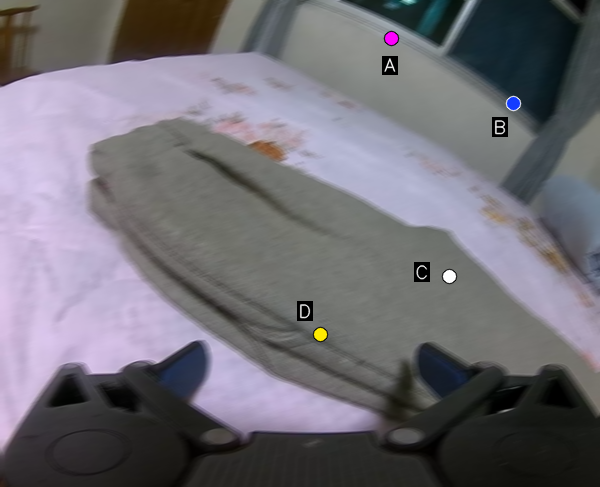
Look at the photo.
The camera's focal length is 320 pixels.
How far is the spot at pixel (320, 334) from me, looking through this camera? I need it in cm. Approx. 14.7 cm
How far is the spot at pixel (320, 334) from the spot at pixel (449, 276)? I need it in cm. Approx. 18.1 cm
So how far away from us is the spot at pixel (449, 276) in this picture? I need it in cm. Approx. 27.2 cm
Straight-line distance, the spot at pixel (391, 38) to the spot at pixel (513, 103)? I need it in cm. Approx. 81.2 cm
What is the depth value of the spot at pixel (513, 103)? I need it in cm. Approx. 144.3 cm
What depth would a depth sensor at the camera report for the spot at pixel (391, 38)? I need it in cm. Approx. 142.8 cm
